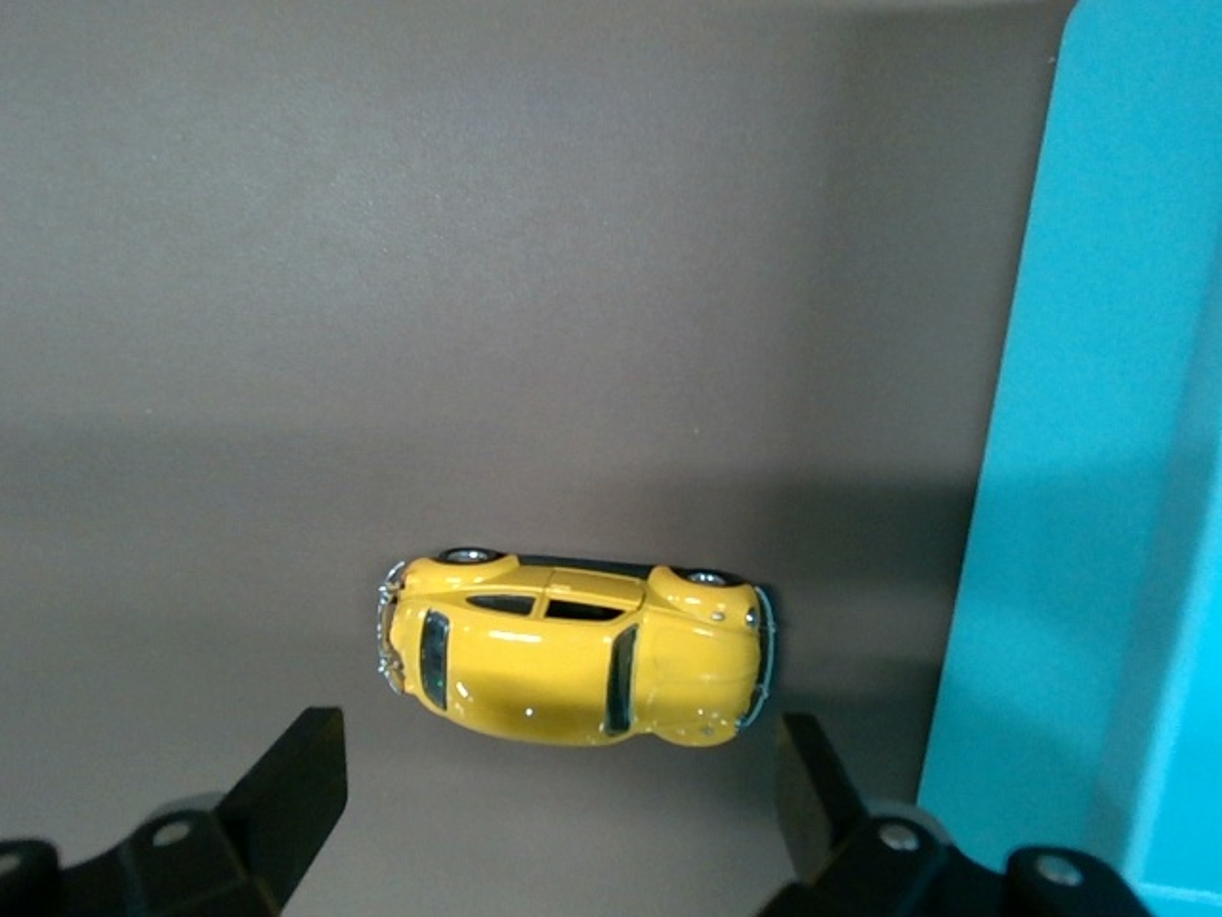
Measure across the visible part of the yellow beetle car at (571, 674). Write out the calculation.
Actual span: about 4.9 cm
Opposite edges: (565, 743), (582, 560)
Span in the image = sqrt((582 - 565)^2 + (743 - 560)^2) = 184 px
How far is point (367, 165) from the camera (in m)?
0.20
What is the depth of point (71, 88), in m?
0.20
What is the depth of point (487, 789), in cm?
22.0
